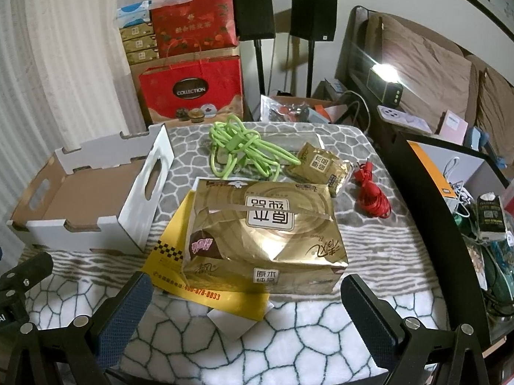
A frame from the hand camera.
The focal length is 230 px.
Relative to the gold tissue pack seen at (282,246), the cardboard box seen at (93,198) in camera depth is farther.
With the gold tissue pack as the reference, the cardboard box seen at (93,198) lies to the left in the picture.
